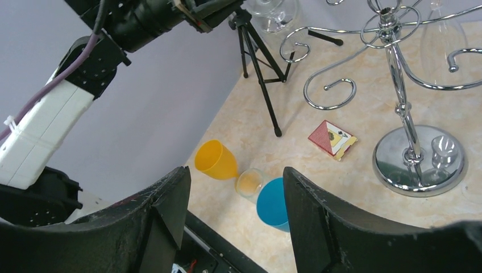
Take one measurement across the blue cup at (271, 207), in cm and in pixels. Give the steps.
Actual span ≈ 7.5 cm
Edge pixels: (268, 183), (274, 227)
Apparent span = √((274 − 268)² + (227 − 183)²) = 44 px
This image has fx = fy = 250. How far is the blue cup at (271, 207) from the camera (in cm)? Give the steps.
Distance = focal length × actual span / apparent span = 250 × 7.5 / 44 = 42.6 cm
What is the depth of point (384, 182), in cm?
47.8
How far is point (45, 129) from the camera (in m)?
0.33
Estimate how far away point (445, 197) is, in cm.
41.7
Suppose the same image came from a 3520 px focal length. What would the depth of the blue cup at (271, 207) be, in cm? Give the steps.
Distance = focal length × actual span / apparent span = 3520 × 7.5 / 44 = 600.0 cm
